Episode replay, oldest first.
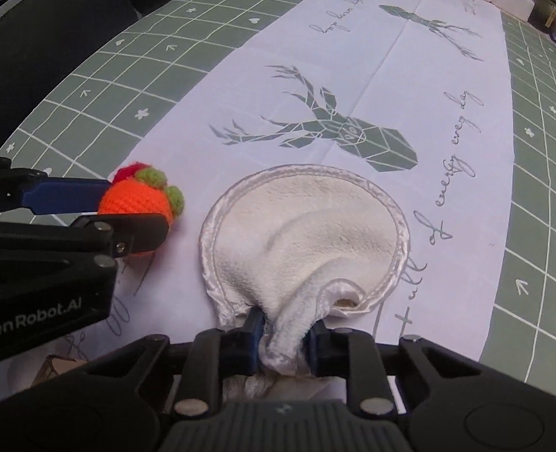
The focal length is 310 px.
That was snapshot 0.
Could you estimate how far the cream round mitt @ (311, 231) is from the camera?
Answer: About 6in.
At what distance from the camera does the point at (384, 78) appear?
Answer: About 11in.
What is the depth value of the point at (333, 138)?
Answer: About 9in.
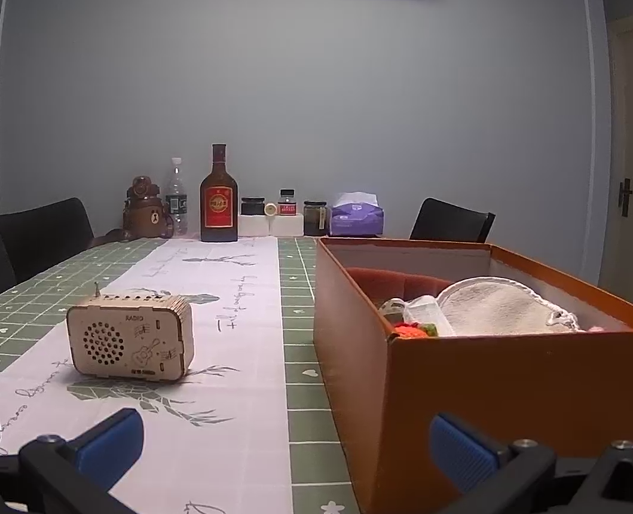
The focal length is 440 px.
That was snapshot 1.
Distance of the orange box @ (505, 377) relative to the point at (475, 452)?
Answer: About 5in.
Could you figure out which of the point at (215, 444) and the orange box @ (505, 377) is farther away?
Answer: The point at (215, 444).
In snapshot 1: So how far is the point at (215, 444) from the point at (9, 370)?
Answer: About 10in.
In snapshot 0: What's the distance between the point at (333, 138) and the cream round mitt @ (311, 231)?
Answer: About 4in.
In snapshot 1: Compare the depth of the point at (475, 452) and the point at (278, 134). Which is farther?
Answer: The point at (278, 134).
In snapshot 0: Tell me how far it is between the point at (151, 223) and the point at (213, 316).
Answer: About 3in.
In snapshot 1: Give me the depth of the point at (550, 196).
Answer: About 55in.
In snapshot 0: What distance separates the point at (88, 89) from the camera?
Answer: About 11in.
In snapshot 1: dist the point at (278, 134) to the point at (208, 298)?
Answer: About 30in.
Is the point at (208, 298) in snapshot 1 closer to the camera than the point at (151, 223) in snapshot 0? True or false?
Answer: False.
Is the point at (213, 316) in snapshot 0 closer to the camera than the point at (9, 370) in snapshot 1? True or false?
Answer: True.
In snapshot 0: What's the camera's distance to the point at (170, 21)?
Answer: About 13in.
